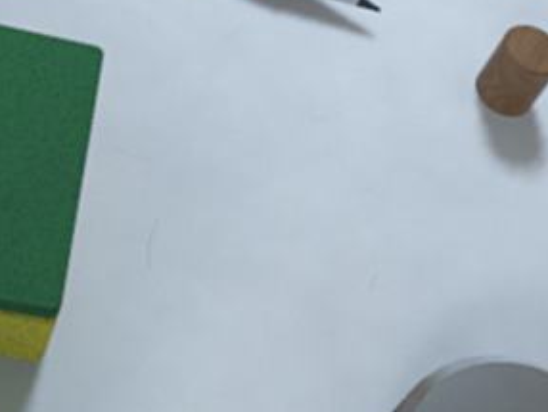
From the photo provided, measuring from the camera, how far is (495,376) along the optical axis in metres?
0.426

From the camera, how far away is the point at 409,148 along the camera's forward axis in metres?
0.507

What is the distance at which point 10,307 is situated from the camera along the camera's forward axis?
15.51 inches

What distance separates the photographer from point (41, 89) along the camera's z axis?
43.2 centimetres

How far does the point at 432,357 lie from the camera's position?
1.524ft

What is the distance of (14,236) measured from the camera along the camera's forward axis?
1.323 feet
